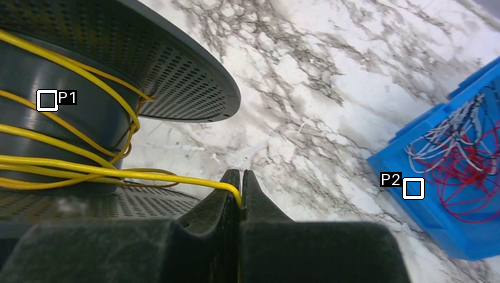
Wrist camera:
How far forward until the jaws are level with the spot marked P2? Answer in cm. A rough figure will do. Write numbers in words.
seven centimetres
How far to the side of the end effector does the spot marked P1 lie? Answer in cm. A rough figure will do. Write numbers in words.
left eight centimetres
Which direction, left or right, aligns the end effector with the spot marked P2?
right
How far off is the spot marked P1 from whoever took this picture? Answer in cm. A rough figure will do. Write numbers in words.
eleven centimetres
